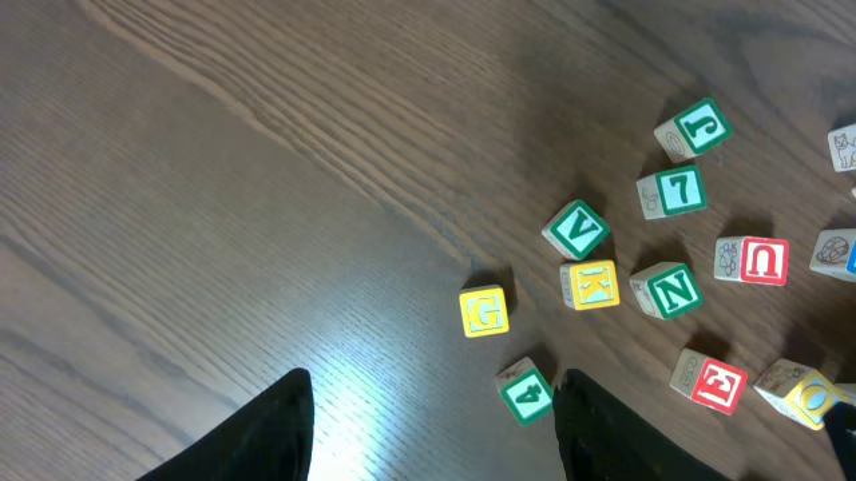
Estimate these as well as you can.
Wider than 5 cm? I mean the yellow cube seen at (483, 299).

no

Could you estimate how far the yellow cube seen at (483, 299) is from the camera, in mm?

about 293 mm

